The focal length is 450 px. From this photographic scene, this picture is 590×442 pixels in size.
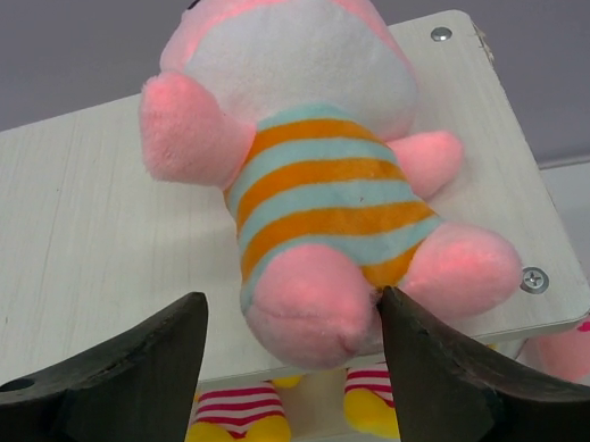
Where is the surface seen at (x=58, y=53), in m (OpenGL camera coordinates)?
(-0.221, 0.156, -0.431)

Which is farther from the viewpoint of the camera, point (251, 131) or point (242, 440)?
point (242, 440)

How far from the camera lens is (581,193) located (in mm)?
551

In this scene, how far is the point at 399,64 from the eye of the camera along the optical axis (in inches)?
7.02

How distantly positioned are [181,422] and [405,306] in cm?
6.8

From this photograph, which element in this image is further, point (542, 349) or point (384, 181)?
point (542, 349)

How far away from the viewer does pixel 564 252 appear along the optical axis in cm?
17.6

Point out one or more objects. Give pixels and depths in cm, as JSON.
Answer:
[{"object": "top board", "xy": [57, 250], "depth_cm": 25.1}]

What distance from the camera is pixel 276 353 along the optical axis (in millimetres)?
131

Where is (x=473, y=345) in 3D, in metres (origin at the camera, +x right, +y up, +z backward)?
(0.038, -0.026, -0.092)

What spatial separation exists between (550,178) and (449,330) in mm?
561

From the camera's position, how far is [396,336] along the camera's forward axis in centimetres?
12.4

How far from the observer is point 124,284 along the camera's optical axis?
8.98 inches

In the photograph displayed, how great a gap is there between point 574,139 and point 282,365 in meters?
0.536

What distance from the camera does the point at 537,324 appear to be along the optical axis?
166 mm

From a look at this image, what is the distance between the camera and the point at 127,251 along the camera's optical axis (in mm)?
238

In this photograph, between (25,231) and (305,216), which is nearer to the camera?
(305,216)

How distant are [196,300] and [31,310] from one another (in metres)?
0.148
